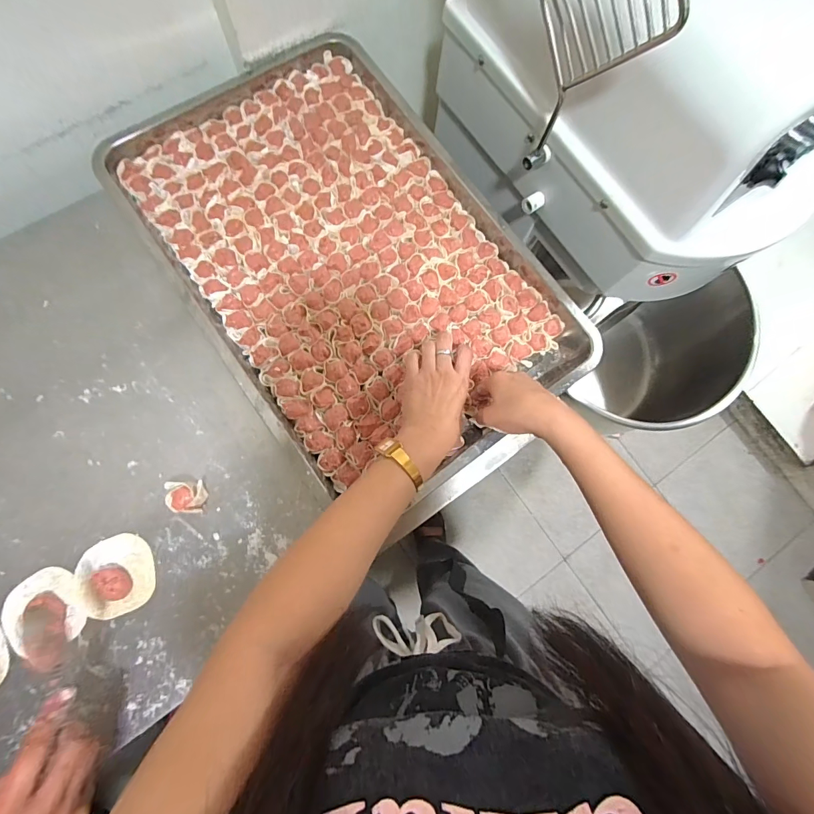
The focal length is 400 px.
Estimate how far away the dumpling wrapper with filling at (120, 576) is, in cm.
43.6
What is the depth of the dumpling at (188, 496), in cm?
45.3
